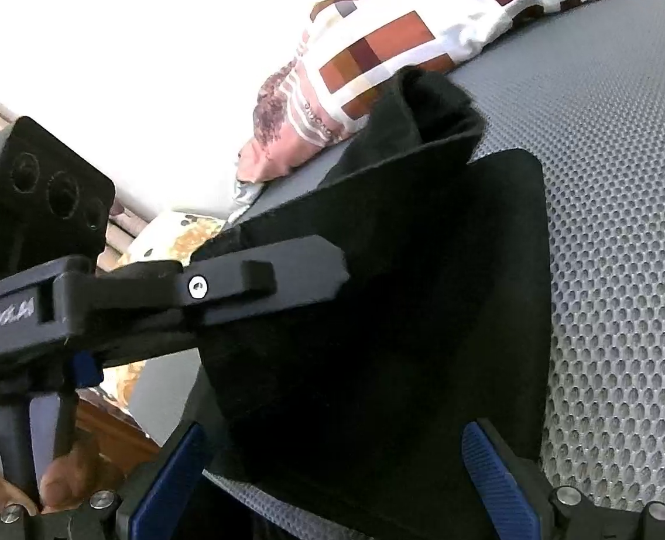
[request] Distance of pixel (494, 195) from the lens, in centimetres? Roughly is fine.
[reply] about 18 centimetres
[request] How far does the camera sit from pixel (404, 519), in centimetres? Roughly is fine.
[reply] about 11 centimetres
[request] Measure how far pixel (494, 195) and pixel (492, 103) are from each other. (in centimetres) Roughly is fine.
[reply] about 16 centimetres
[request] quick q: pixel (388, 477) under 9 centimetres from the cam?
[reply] no
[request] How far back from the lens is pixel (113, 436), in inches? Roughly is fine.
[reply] about 38 inches
